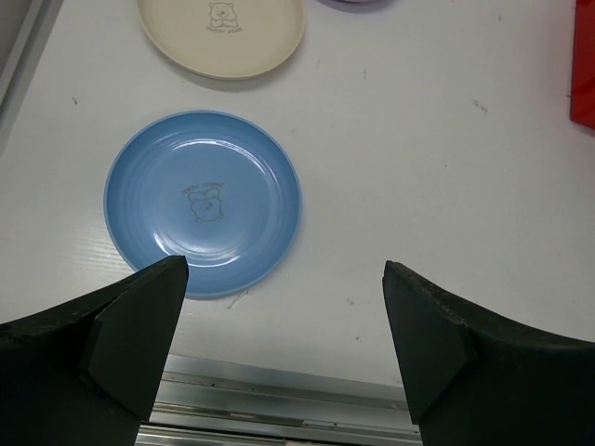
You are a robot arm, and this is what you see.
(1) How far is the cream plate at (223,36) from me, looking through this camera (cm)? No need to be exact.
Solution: 44cm
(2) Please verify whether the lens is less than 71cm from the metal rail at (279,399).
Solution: Yes
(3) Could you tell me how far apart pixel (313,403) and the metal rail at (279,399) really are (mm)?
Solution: 37mm
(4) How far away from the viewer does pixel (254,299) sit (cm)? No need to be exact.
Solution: 39cm
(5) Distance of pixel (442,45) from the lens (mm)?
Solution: 517mm
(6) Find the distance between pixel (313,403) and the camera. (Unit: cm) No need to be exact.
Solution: 38cm
